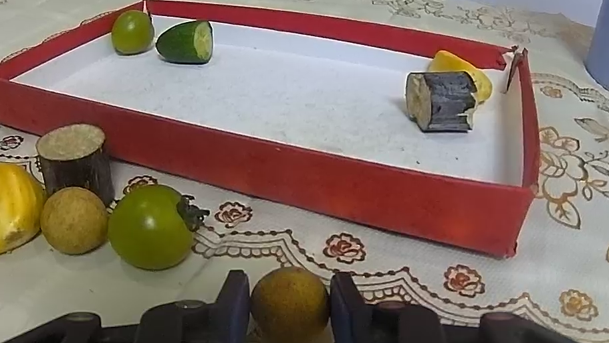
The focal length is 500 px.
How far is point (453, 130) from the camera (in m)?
0.284
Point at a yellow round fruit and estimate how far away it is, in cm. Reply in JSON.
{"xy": [290, 303], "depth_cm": 12.8}
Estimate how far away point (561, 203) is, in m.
0.234
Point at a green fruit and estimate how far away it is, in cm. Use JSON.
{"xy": [186, 43], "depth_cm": 34.7}
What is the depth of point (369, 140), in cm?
27.9
